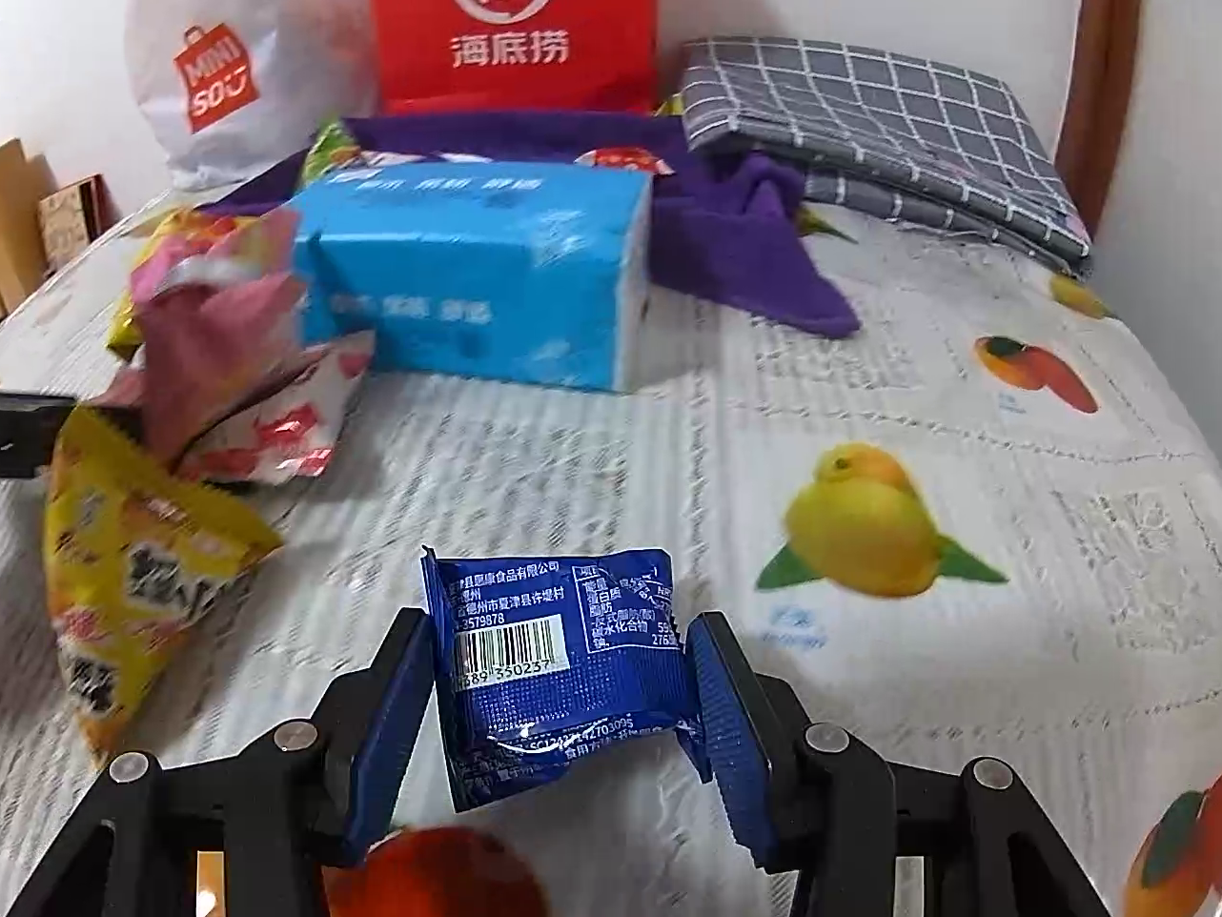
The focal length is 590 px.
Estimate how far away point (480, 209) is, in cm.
18.6
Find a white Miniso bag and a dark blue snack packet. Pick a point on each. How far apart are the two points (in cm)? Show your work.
White Miniso bag: pixel (251, 41), depth ≈ 33.9 cm
Dark blue snack packet: pixel (562, 657), depth ≈ 10.4 cm
Gap in the image plane ≈ 47.3 cm
Depth gap = 33.9 − 10.4 = 23.5 cm
Distance = √(gap in the image plane² + depth gap²) = √(47.3² + 23.5²) = 52.8 cm
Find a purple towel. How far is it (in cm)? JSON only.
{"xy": [727, 244], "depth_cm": 23.7}
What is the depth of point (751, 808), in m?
0.069
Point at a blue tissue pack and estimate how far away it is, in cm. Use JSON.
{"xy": [499, 270], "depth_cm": 18.2}
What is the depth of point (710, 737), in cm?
9.4
